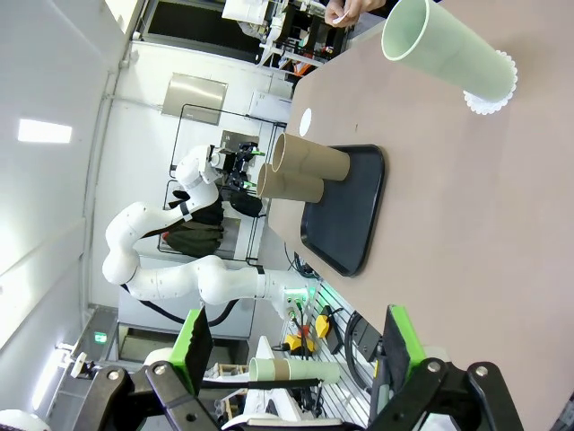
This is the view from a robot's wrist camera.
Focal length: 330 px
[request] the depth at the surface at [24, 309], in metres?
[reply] approx. 2.108 metres
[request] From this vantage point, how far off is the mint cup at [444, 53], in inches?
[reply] approx. 10.9 inches
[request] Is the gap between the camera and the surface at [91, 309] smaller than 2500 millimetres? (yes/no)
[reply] no
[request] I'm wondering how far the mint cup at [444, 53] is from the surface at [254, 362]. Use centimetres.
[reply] approx. 81.2 centimetres
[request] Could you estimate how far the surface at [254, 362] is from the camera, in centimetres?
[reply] approx. 82.0 centimetres
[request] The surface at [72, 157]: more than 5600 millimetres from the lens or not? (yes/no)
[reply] no
